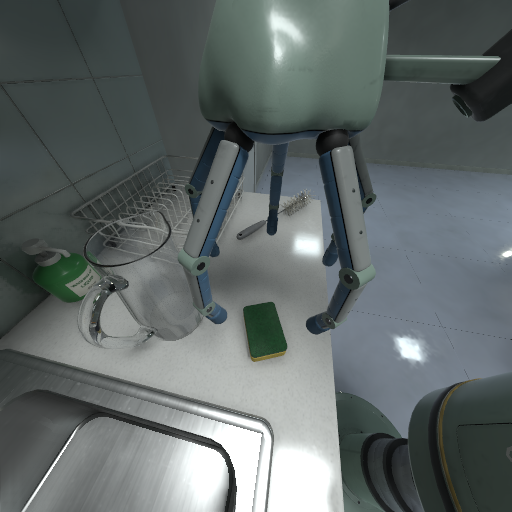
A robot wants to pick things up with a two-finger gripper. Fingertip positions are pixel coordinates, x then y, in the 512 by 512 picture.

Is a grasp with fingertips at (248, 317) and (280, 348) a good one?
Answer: No

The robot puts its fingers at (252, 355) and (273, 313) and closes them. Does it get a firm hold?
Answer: No

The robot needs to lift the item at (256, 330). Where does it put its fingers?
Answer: [[241, 336], [284, 327]]

